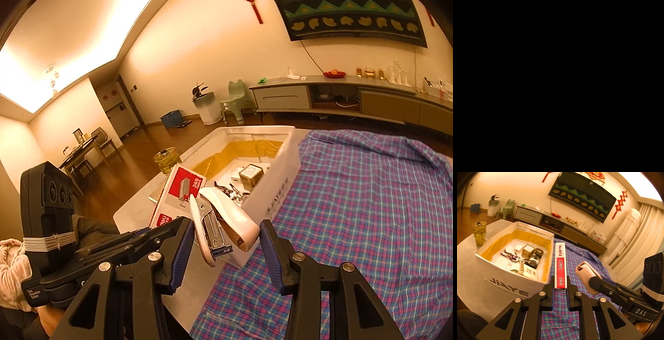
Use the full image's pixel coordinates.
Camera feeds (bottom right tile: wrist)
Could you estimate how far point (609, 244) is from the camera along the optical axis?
1.75m

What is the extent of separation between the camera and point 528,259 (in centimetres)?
35.2

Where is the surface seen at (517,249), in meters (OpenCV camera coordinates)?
(-0.208, -0.040, 0.354)

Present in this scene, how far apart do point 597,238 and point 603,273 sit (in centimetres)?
149.2

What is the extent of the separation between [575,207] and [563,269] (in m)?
1.90

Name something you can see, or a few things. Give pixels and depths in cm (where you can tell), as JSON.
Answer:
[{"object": "white container", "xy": [508, 275], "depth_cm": 16.1}, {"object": "small gold box", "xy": [528, 251], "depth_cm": 33.7}, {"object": "round white table", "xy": [468, 265]}, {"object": "TV cabinet", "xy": [560, 226]}, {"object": "white charger", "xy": [518, 248], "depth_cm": 36.1}]

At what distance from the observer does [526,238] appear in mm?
421

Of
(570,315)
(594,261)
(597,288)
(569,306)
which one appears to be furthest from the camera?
(594,261)

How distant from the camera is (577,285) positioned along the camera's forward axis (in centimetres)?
37.2

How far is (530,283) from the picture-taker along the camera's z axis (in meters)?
0.17

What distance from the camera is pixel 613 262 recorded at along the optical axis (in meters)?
1.83

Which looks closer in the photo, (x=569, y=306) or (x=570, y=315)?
(x=569, y=306)

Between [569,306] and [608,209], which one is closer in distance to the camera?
[569,306]

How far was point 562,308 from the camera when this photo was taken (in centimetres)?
25.6

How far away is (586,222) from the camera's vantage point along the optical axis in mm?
1639

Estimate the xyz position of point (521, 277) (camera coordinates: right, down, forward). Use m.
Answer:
(-0.085, 0.045, 0.162)

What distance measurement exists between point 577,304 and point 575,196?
1.85 metres

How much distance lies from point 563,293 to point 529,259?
218 mm
